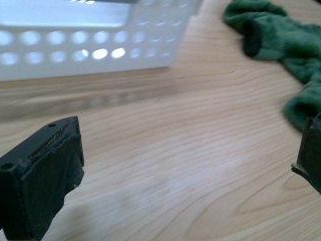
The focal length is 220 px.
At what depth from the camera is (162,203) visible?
0.13 m

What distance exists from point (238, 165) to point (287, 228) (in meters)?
0.05

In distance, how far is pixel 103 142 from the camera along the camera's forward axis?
15.0 cm

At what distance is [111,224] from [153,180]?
3.6cm

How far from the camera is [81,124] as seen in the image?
155mm

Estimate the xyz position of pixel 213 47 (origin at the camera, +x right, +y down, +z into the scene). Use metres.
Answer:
(0.068, -0.092, 0.271)

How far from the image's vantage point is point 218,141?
176mm

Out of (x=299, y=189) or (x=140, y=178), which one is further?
(x=299, y=189)

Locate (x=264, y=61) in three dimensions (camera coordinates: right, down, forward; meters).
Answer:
(0.138, -0.078, 0.284)

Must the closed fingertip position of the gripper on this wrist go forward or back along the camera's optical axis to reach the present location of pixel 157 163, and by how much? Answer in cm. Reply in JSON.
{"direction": "forward", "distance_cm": 3.7}

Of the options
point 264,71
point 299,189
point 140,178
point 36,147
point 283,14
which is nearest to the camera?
point 36,147

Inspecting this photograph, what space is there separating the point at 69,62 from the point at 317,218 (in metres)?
0.22

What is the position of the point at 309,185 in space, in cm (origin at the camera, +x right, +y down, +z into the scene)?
(12.0, 5.2, 16.9)

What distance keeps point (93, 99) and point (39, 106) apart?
0.123 ft

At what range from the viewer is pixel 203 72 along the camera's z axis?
0.758 ft

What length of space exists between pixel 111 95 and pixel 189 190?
9.5 centimetres

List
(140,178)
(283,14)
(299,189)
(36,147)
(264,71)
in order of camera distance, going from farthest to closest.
(283,14) > (264,71) > (299,189) > (140,178) > (36,147)

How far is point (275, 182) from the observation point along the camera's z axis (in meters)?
0.16

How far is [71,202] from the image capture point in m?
0.12

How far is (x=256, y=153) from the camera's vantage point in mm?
178

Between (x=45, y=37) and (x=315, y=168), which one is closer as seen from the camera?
(x=315, y=168)

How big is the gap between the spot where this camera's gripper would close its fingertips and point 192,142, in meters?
0.06

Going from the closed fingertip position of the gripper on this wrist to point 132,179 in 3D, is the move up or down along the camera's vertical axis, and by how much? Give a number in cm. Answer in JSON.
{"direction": "down", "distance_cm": 3.0}

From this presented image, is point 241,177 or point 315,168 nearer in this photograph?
point 315,168

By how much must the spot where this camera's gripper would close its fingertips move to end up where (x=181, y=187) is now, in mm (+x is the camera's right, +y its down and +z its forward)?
(0, 36, 29)

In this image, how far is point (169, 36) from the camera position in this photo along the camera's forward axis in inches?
7.30

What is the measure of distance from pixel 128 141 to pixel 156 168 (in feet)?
0.09
